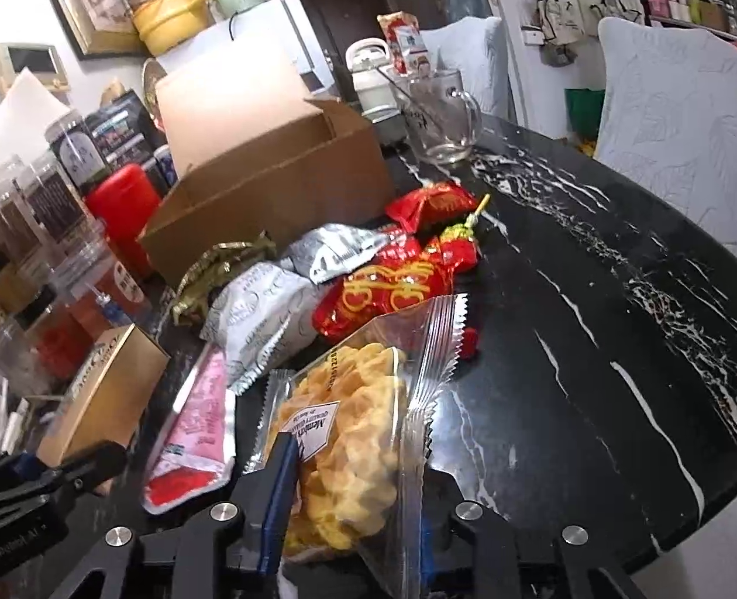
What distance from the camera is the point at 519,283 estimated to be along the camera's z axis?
0.722ft

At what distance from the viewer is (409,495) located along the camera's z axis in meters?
0.084

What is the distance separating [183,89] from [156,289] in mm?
369

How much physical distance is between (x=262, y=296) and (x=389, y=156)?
0.358 m

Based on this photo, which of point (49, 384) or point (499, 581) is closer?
point (499, 581)

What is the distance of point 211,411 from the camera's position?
0.656ft

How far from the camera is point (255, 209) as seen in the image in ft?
0.996

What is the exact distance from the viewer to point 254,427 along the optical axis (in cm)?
19.3

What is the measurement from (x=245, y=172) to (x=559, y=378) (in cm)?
49.2

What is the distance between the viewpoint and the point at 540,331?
18.6cm

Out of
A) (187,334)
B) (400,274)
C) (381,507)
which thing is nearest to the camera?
(381,507)

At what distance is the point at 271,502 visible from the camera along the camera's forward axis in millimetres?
76

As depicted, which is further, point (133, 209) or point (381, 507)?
point (133, 209)

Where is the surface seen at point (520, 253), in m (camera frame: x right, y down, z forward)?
(0.109, -0.035, 0.243)

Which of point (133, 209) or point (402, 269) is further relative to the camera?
point (133, 209)

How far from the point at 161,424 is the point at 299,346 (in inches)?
4.79

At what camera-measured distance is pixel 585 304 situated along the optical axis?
191 millimetres

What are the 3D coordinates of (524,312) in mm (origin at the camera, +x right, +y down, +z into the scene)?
(93, 5, 201)

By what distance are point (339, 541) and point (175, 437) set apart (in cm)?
15.2

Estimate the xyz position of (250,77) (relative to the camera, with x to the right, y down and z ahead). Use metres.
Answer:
(-0.183, -0.373, 0.490)

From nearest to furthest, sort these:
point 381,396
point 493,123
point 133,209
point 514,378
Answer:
1. point 381,396
2. point 514,378
3. point 133,209
4. point 493,123

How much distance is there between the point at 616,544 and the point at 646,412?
66 millimetres

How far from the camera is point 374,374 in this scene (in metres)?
0.119
